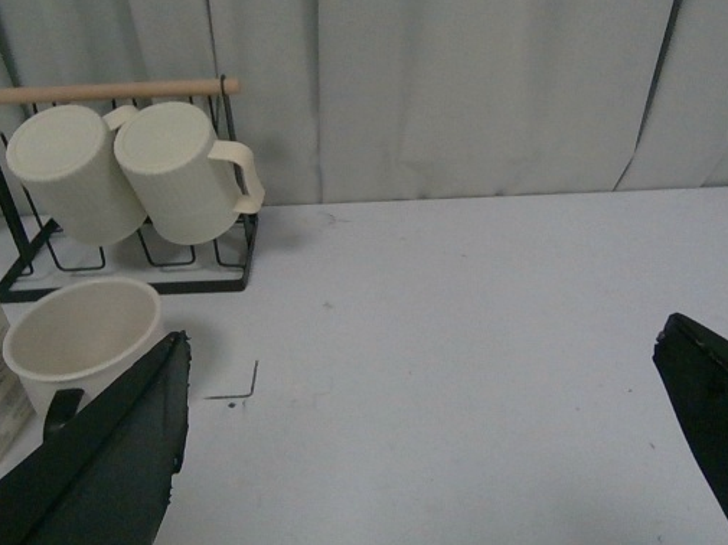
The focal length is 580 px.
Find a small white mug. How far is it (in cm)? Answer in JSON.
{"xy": [59, 152], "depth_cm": 42.4}
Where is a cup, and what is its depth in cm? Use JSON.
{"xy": [175, 163], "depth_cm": 41.9}
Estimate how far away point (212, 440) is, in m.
0.387
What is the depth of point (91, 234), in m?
0.474
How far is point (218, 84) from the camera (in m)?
0.487
